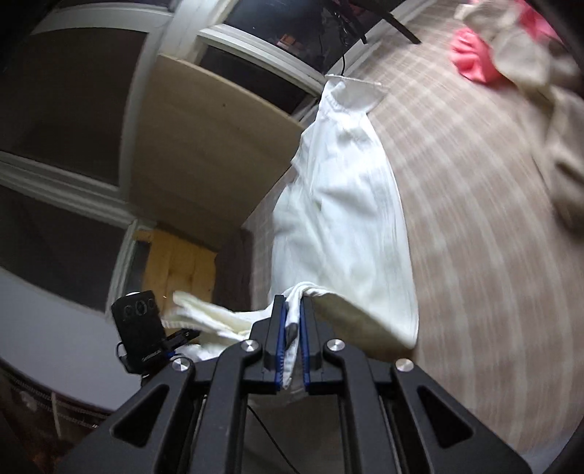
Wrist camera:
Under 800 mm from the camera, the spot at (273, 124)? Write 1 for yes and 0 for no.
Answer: 1
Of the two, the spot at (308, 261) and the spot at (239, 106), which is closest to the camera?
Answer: the spot at (308, 261)
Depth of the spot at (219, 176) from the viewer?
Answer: 561 mm
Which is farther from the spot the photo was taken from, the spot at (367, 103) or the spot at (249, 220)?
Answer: the spot at (249, 220)
